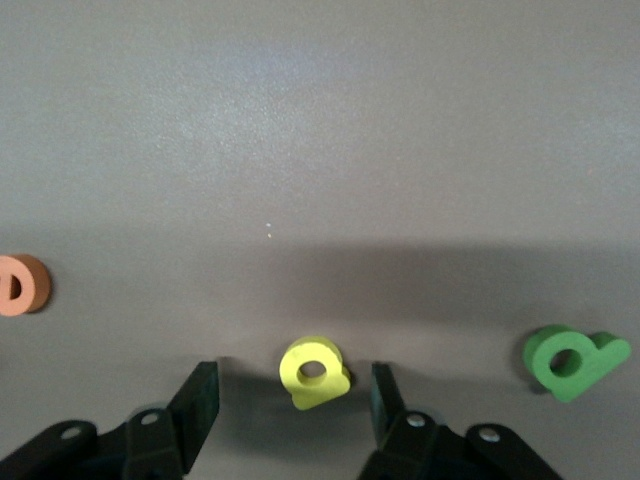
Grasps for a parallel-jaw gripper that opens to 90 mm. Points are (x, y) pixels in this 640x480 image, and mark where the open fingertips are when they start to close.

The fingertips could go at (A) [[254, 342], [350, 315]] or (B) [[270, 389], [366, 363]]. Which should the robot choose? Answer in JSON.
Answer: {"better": "B", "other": "slips"}

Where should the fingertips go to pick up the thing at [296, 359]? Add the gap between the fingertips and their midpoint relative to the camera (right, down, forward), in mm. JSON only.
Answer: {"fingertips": [[262, 387], [367, 345]], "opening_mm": 46, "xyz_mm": [-3, 50, 154]}

